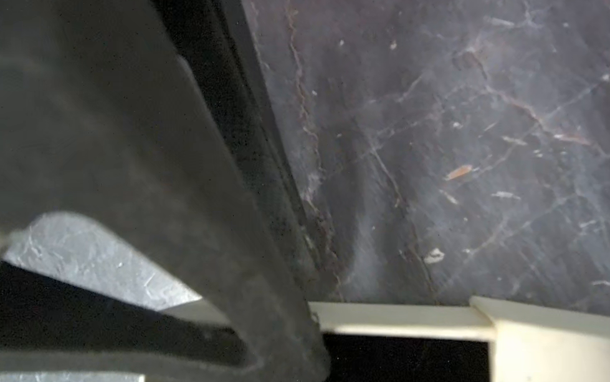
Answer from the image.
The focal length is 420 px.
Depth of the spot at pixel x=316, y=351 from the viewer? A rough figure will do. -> Somewhere near 82 mm.
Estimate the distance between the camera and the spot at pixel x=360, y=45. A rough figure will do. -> The depth is 122 mm.
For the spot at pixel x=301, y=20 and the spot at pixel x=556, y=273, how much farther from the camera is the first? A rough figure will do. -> Roughly 21 mm farther from the camera.
